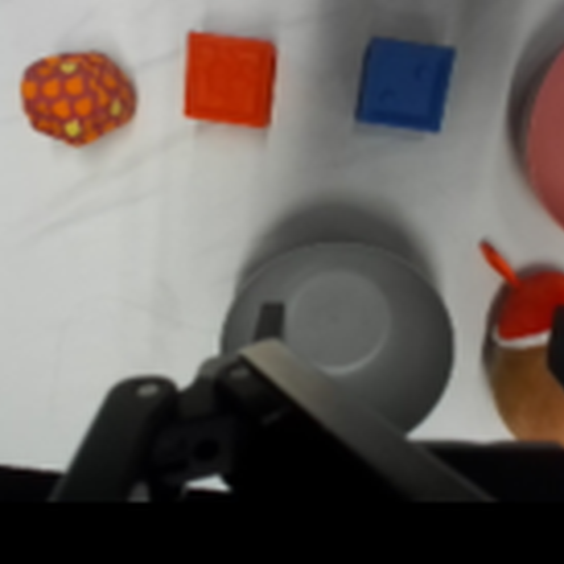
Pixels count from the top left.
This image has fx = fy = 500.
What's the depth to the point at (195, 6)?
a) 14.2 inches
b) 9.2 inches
a) 14.2 inches
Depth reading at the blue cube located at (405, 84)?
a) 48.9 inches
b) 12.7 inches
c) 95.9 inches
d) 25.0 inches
b) 12.7 inches
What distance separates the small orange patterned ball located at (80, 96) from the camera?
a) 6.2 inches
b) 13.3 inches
b) 13.3 inches
